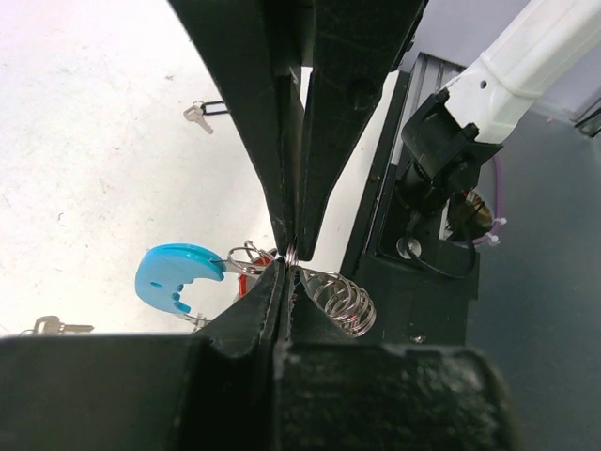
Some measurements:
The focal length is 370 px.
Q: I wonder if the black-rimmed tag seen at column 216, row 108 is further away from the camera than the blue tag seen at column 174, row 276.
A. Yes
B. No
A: A
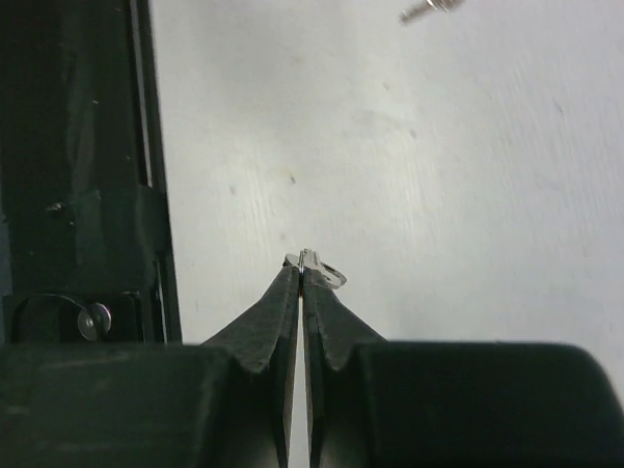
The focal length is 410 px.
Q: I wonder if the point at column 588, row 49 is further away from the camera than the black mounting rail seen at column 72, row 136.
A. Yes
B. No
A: B
